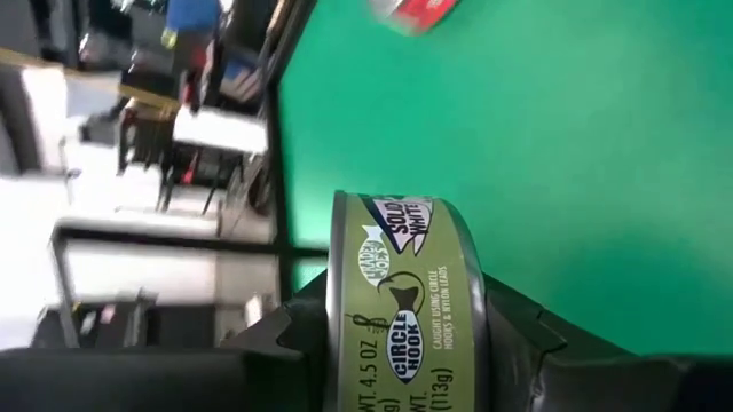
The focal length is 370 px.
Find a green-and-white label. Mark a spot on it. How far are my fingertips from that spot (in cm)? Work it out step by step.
Where the fingertips would meet: at (404, 274), depth ~ 11.0 cm
Green-and-white label: at (406, 366), depth ~ 6.9 cm
Ahead = object depth - fingertip depth = 6.9 - 11.0 = -4.1 cm
Right of the fingertips ~ -0.3 cm
Down from the fingertips ~ 1.0 cm
Distance = sqrt(ahead**2 + right**2 + down**2) = sqrt((-4.1)**2 + (-0.3)**2 + 1.0**2) = 4.2 cm
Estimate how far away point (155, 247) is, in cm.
16.0
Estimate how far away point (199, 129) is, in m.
1.751
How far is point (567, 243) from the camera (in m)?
0.149
